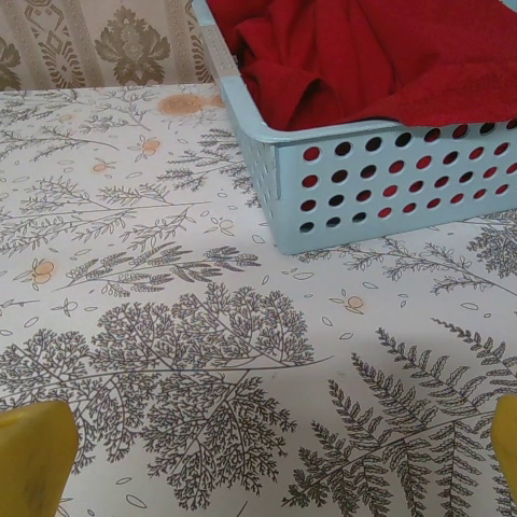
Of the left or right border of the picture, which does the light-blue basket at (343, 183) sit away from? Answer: left
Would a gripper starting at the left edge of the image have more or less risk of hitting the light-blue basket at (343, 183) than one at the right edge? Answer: less
